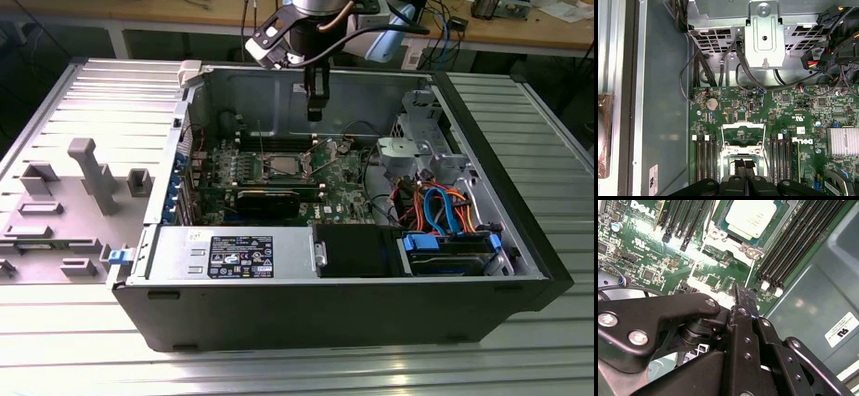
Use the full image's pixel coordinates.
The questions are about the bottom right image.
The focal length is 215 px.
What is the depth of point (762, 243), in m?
0.24
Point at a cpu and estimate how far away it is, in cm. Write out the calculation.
Pixel: (752, 211)
Opposite edges: (733, 201), (769, 222)
Apparent span = sqrt((769 - 733)^2 + (222 - 201)^2) = 42 px
Physical span ≈ 4.3 cm
Distance = focal length * physical span / apparent span = 215 * 4.3 / 42 = 22.0 cm
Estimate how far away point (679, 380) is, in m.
0.07
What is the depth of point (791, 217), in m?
0.23
